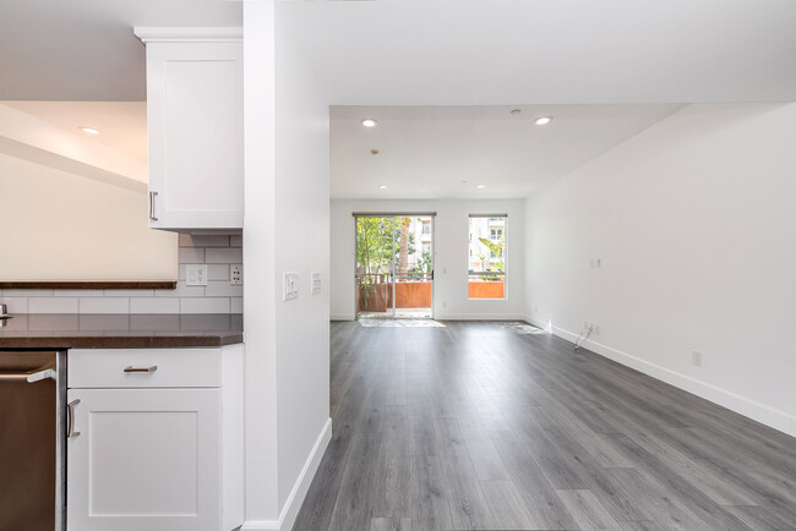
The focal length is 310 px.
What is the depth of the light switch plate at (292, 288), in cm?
142.7
